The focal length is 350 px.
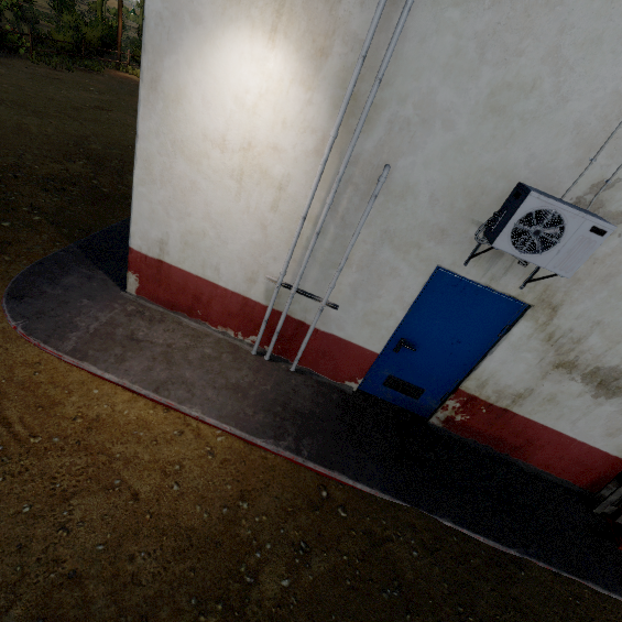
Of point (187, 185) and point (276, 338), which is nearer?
point (187, 185)

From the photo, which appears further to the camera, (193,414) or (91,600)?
(193,414)

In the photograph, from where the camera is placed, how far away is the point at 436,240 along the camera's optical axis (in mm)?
3805

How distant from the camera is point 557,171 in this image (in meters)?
3.28

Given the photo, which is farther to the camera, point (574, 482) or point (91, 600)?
point (574, 482)

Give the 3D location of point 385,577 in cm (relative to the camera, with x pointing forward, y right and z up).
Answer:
(337, 70, -252)

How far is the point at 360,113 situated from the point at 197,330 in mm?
3392

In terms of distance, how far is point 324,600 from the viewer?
305 cm

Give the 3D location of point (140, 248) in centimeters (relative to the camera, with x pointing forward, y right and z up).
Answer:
(459, -227, 83)

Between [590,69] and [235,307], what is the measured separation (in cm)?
421

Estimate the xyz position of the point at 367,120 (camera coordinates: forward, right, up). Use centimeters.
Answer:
(335, 53, 180)

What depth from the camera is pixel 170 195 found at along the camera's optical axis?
162 inches

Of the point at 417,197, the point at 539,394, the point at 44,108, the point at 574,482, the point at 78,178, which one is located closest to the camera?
the point at 417,197

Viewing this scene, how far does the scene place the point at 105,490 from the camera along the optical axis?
305 centimetres

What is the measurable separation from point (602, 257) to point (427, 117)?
7.26 feet

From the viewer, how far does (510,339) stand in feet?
13.9

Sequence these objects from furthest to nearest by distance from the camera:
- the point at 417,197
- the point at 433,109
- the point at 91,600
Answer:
the point at 417,197, the point at 433,109, the point at 91,600

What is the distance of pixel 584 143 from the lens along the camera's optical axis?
10.3ft

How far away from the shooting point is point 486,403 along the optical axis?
15.7ft

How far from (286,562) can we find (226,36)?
15.8ft

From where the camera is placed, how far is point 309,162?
11.9 ft

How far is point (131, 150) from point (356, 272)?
851cm

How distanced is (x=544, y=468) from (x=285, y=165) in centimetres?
543
